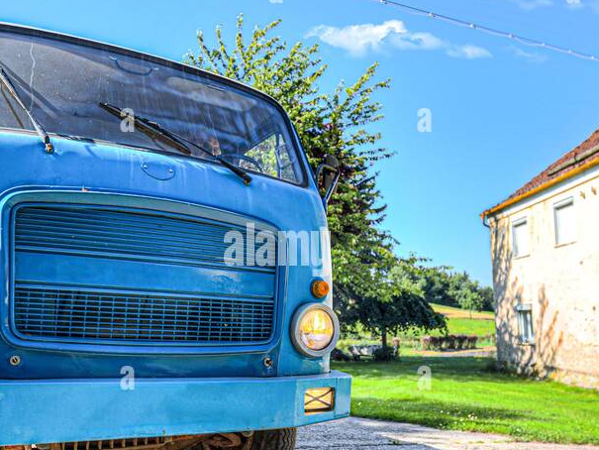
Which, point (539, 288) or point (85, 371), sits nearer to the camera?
point (85, 371)

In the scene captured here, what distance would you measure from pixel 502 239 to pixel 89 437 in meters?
18.4

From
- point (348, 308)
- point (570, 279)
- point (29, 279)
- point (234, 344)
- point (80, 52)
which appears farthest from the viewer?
point (348, 308)

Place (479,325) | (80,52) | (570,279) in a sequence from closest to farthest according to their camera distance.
(80,52)
(570,279)
(479,325)

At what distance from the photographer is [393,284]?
2013cm

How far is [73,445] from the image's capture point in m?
2.17

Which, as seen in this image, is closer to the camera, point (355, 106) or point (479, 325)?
point (355, 106)

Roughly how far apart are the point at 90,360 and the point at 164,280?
435 mm

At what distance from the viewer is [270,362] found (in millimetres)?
2603

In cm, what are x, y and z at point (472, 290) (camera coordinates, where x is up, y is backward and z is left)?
(-888, -7714, -2261)

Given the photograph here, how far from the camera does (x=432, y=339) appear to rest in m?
39.2

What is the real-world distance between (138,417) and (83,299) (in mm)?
507

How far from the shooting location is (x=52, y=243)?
2.20 meters

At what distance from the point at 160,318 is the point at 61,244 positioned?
479mm

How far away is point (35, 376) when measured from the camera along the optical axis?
204cm

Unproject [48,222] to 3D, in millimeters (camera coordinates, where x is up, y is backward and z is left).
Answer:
(5, -2214, 964)

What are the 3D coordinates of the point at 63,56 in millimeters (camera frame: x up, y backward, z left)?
(809, -2941, 1160)

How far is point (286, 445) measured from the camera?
306 cm

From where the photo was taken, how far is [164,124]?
9.94 feet

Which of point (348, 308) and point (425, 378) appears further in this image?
point (348, 308)

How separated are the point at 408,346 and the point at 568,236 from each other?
2759cm

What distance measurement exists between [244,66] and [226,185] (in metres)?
16.0

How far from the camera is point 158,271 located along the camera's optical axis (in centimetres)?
236
